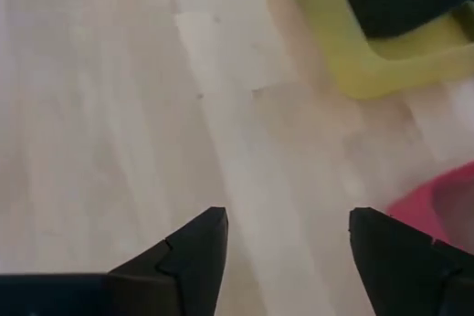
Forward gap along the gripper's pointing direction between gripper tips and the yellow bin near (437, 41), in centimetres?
The yellow bin near (437, 41): 24.4 cm.
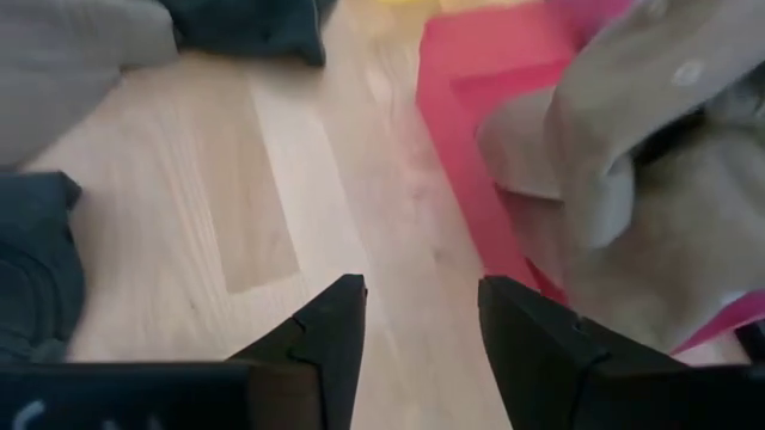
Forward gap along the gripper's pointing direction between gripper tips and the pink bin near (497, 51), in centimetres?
The pink bin near (497, 51): 25.6 cm.
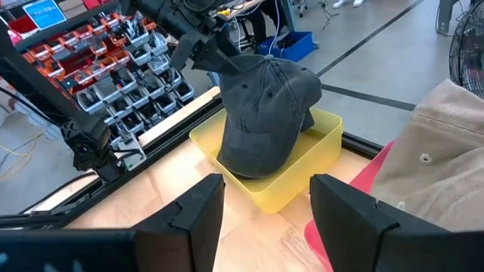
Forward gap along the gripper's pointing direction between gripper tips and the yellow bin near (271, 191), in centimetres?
The yellow bin near (271, 191): 19.5 cm.
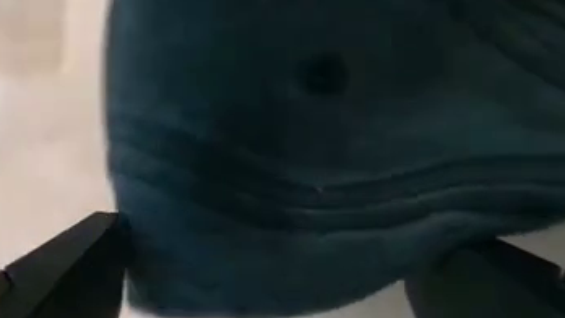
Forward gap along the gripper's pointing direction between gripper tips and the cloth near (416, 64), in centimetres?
The cloth near (416, 64): 0.8 cm.
